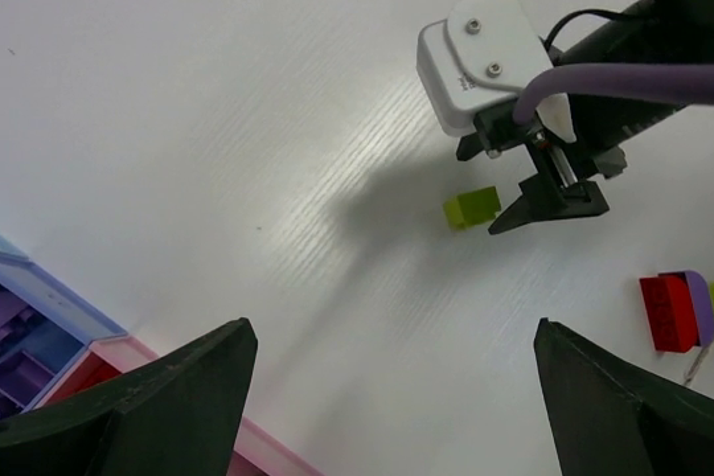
(1) If each object's y is its pixel distance from the top edge of the image, which is nearer zero, the yellow-green lego at (471, 208) or the purple lego at (704, 307)?
Solution: the yellow-green lego
(2) In image pixels, stepping by dx = x of the purple lego at (704, 307) minus x of the yellow-green lego at (471, 208) moves you which way, right or left?
Solution: right
(3) Poking the yellow-green lego at (471, 208) so it drifts away from the purple lego at (704, 307): right or left side, as the camera sees it?
Solution: right
(4) Rejecting the object shown higher in the frame, which of the purple lego at (704, 307) or the yellow-green lego at (471, 208) would be chosen?
Solution: the purple lego
